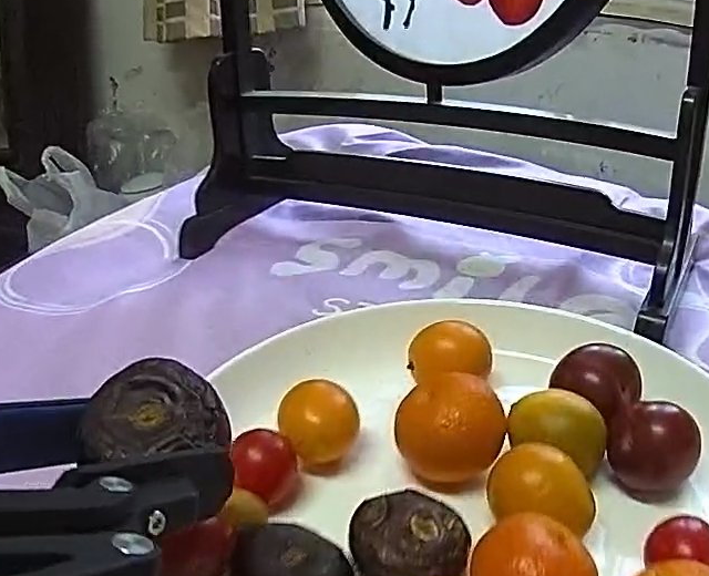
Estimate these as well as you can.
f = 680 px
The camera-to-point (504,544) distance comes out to 19.4 centimeters.
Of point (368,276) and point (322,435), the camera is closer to point (322,435).
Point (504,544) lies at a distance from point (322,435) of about 9.7 centimeters.
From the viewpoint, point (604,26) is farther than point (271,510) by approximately 67.0 centimeters.
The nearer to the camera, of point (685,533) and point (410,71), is point (685,533).
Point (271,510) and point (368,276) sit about 20.5 centimeters from each other.
